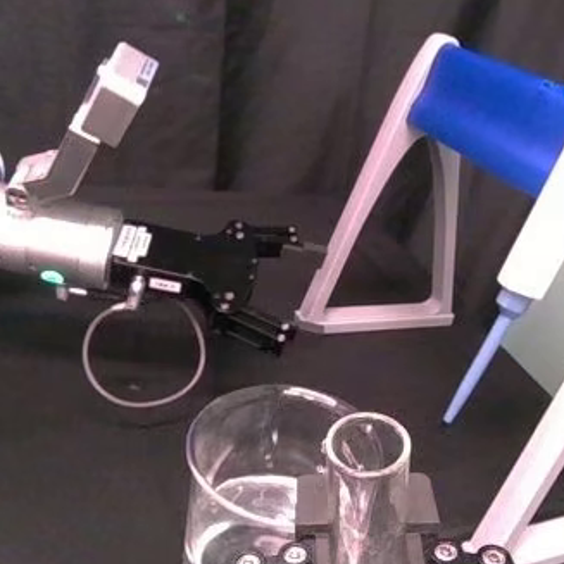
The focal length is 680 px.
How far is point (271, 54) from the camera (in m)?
0.87
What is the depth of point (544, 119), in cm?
43.7
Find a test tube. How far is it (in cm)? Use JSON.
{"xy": [366, 444], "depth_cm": 14.2}
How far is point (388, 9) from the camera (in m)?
0.87
